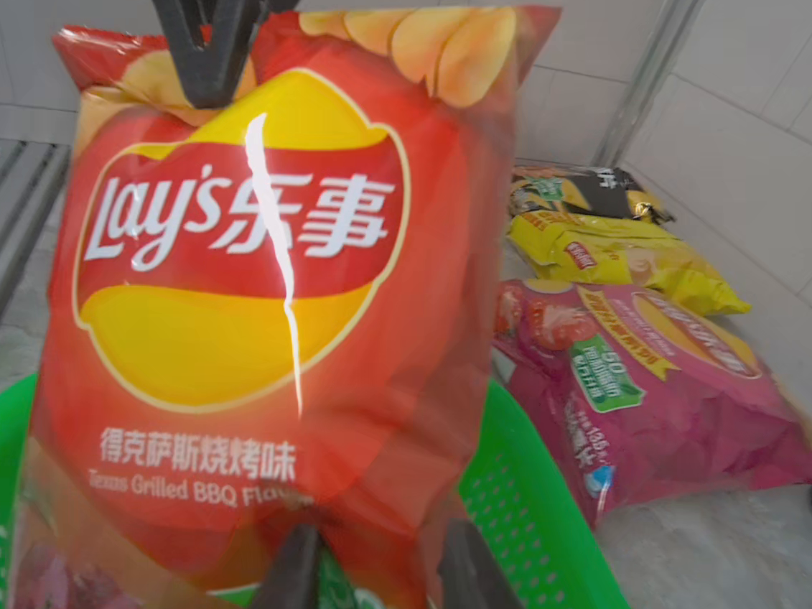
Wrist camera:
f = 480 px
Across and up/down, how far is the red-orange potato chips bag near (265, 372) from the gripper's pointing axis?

Move the gripper 0.024 m to the left and 0.026 m up.

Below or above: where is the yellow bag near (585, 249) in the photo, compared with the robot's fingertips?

The yellow bag near (585, 249) appears above the robot's fingertips in the photo.

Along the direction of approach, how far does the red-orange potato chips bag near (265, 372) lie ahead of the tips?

About 0.016 m, forward only.

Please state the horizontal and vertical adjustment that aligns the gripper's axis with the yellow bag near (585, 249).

To line the gripper up with the yellow bag near (585, 249) in its own frame, it should move 0.200 m to the right and 0.111 m down.

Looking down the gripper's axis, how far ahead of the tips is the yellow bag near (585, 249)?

0.375 m from the fingertips.

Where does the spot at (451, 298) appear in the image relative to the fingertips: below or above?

In the image, the spot at (451, 298) is above the fingertips.

